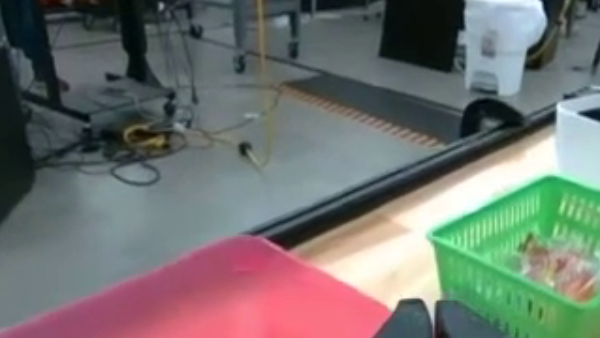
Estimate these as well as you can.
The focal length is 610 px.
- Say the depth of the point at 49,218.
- I'd say 95.7 in.
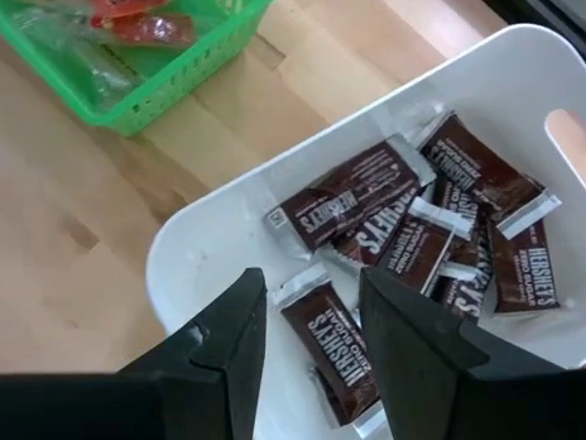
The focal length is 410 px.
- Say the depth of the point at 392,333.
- I'd say 3.3 in.
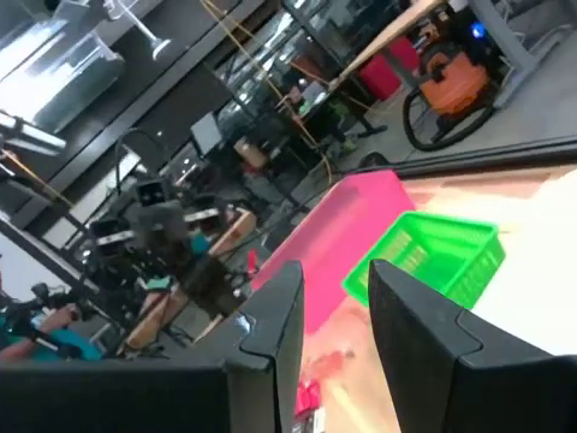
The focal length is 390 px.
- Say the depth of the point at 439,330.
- I'd say 2.6 in.
